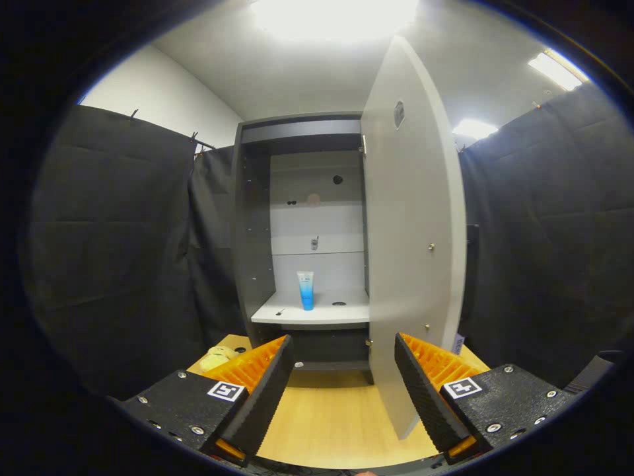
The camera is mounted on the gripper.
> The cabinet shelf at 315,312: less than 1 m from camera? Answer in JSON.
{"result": true}
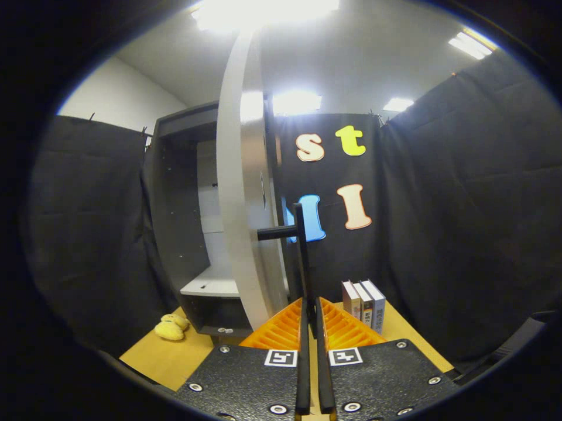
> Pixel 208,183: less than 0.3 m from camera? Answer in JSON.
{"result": false}
